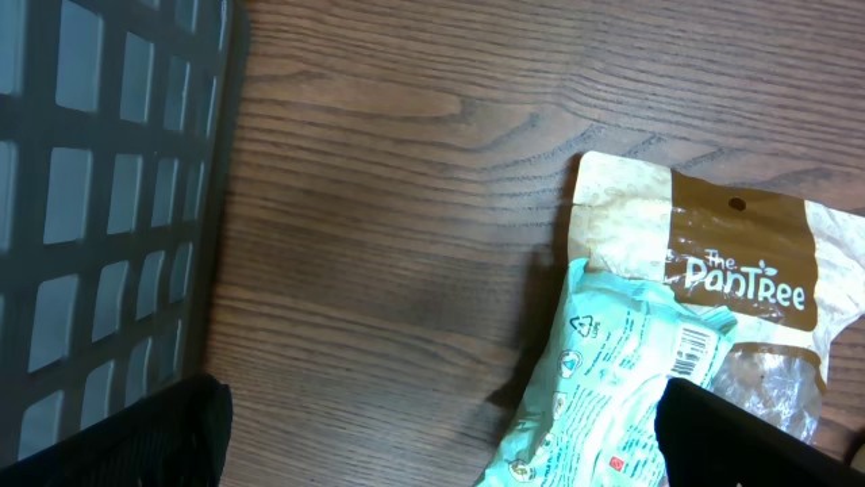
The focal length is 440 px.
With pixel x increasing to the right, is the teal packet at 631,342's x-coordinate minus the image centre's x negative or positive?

Positive.

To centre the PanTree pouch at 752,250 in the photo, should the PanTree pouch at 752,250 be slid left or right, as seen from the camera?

Left.

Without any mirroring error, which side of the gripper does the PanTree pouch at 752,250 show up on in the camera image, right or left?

Right.

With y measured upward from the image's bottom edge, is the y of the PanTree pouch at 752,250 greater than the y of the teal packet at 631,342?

Yes.

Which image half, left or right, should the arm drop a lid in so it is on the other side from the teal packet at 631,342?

Left.

